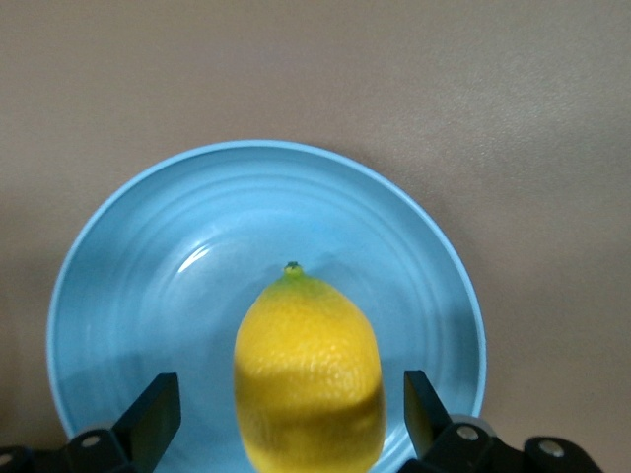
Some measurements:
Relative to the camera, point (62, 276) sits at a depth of 164 mm.
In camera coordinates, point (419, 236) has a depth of 165 mm.
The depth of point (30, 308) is 200 mm.
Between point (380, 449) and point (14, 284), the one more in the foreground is point (380, 449).
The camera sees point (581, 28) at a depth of 168 mm.
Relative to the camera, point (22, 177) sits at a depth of 192 mm.
